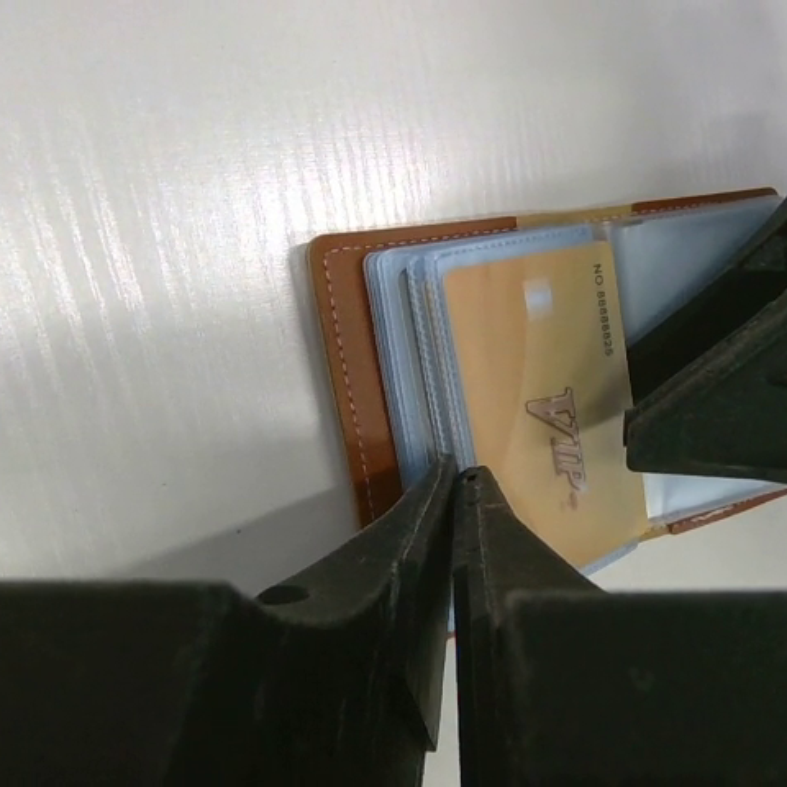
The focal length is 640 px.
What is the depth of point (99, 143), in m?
0.121
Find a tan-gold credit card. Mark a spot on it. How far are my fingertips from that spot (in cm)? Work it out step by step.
Where the fingertips would meet: pixel (450, 482), depth ≈ 14.9 cm
Tan-gold credit card: pixel (536, 323), depth ≈ 16.0 cm
Ahead = object depth − fingertip depth = 16.0 − 14.9 = 1.1 cm
Right of the fingertips ≈ 2.1 cm
Down from the fingertips ≈ -3.8 cm
Straight-line distance = √(ahead² + right² + down²) = √(1.1² + 2.1² + (-3.8)²) = 4.5 cm
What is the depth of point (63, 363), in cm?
11.9
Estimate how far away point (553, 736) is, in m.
0.031
